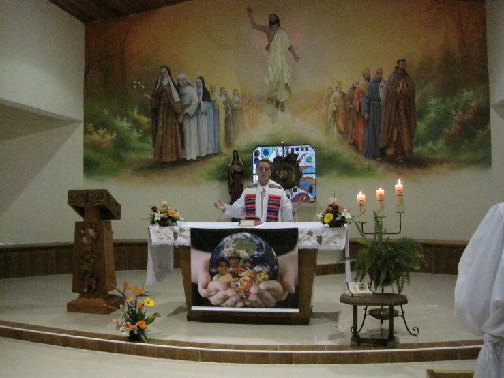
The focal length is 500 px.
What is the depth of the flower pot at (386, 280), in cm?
464.8
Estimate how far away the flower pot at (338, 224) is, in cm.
531.2
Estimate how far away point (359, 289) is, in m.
4.691
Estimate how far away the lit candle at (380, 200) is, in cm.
507.0
